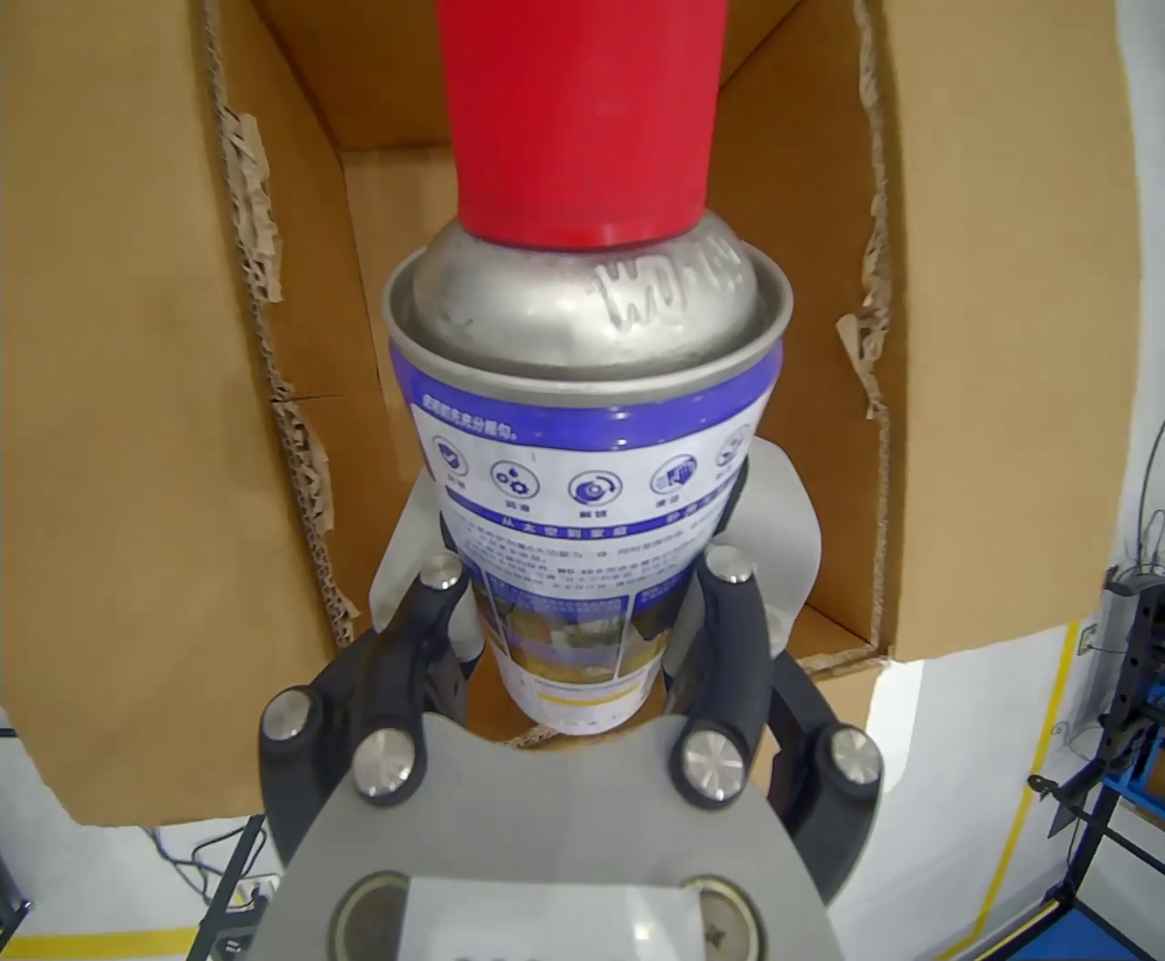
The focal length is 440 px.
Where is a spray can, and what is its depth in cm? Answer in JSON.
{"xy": [584, 338], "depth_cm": 5.7}
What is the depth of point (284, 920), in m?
0.044
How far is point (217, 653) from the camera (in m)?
0.135
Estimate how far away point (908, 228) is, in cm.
15.6
